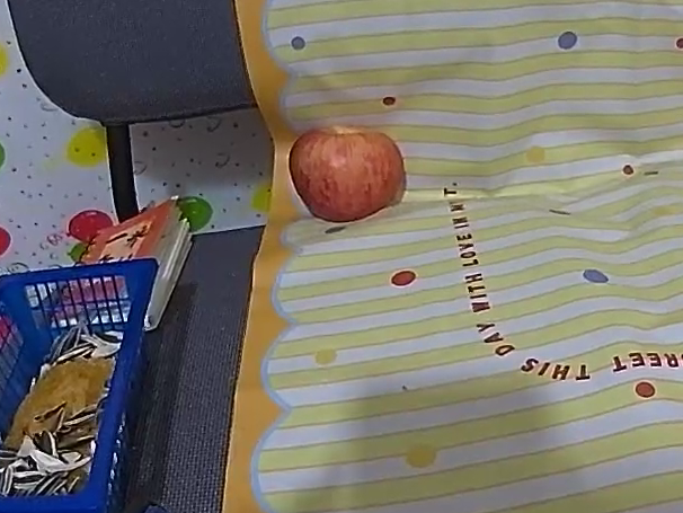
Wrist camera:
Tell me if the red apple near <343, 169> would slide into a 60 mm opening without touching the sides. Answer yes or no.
No.

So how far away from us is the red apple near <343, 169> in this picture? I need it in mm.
467

